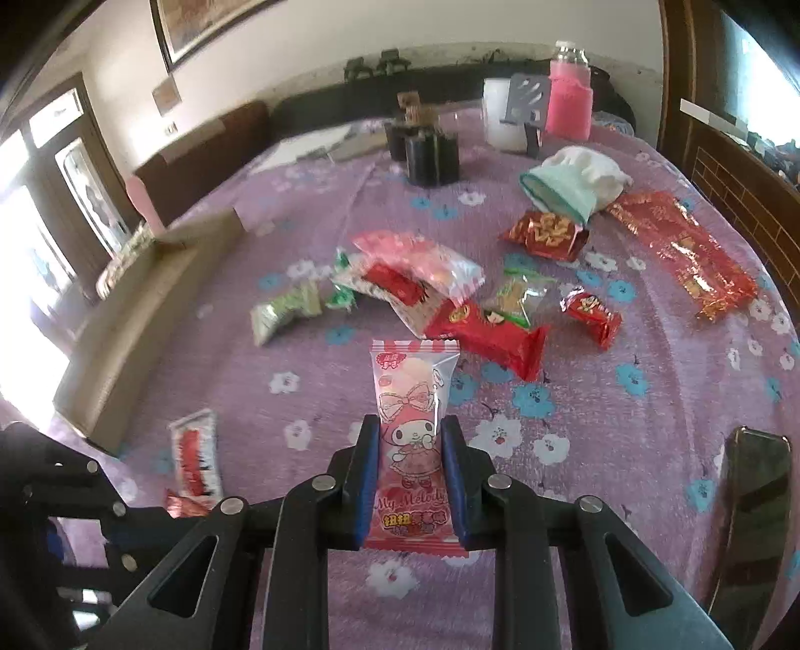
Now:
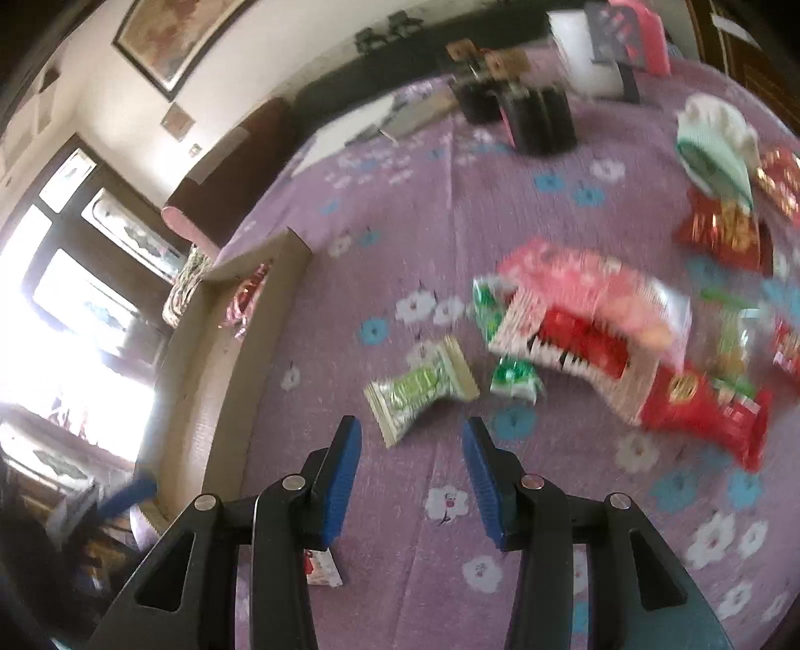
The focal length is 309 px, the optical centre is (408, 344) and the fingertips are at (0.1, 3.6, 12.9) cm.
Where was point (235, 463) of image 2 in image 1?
[148, 364]
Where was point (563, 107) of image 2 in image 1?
[453, 152]
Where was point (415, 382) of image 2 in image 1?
[282, 301]
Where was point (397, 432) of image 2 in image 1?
[264, 335]
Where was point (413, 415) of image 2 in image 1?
[276, 321]
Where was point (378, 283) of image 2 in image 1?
[282, 254]
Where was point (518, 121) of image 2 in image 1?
[414, 159]
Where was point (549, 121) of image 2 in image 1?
[437, 161]
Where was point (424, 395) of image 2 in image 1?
[286, 308]
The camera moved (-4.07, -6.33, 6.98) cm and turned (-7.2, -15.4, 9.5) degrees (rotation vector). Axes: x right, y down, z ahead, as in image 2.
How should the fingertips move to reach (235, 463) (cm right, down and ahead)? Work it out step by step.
Same point in image 1: (148, 364)
Lens distortion: noticeable, but triangulation still works here
Without the rotation = (148, 364) rotated by (7.2, 15.4, -9.5) degrees = (269, 355)
Parallax in y = 355 - 463 = -108 px
Pixels from centre = 355 - 344 = 11 px
Depth = (focal length * move down - pixels from centre * move ahead) / parallax = (309 * (-6.33) - 11 * 6.98) / (-108) = (-1955.97 - 76.78) / (-108) = -2032.75 / (-108) = 18.8 cm
Right of the camera: about -12.6 cm
Down from the camera: about 8.7 cm
Offset = (right, down, depth) - fingertips = (-12.6, 8.7, 18.8) - (0.1, 3.6, 12.9) = (-12.7, 5.1, 5.9) cm
Between the fingers? no
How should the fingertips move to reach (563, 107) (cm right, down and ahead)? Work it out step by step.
Same point in image 1: (453, 152)
Lens distortion: too large to triangulate
Depth by eye: about 15.6 cm
Right of the camera: about 11.6 cm
Down from the camera: about -17.6 cm
Offset = (right, down, depth) - fingertips = (11.6, -17.6, 15.6) - (0.1, 3.6, 12.9) = (11.5, -21.2, 2.7) cm
Between the fingers? no
